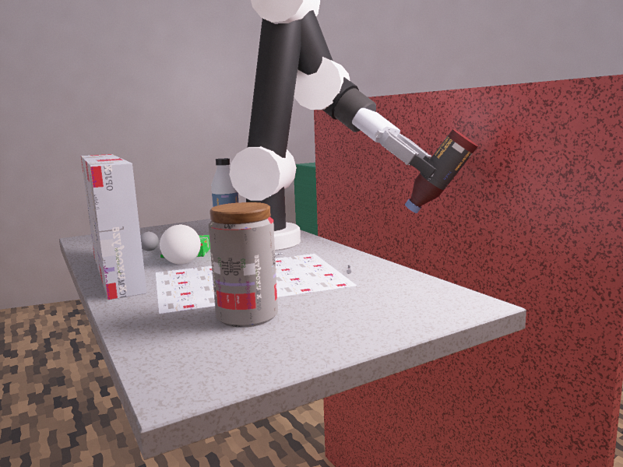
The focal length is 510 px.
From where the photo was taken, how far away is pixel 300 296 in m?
0.754

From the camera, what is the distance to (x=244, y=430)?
1.919 m

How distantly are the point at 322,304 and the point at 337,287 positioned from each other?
0.075 m

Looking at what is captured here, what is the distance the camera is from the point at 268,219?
0.645 m

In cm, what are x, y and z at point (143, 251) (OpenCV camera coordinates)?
(-34.7, 3.8, 105.3)

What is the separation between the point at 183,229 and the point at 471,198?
0.564 metres

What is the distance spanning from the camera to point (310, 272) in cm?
86.8

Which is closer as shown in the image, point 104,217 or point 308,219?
point 104,217

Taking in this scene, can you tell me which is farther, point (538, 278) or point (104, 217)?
point (538, 278)

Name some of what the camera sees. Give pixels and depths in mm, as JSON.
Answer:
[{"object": "ball", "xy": [180, 244], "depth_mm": 912}, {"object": "bottle", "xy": [444, 170], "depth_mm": 932}, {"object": "box", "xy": [114, 224], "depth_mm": 753}]

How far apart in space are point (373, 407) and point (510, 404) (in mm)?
514

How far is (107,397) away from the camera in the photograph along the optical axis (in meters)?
2.190

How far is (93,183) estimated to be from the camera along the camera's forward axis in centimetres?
73.0

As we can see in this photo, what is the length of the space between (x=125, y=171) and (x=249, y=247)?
256 mm

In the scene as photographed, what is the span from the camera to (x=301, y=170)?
2.803 metres

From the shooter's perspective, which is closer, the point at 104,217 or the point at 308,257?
the point at 104,217

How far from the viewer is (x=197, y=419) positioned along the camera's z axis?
18.25 inches

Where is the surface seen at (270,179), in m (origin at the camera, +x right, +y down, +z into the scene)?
(-0.079, -0.105, 0.988)
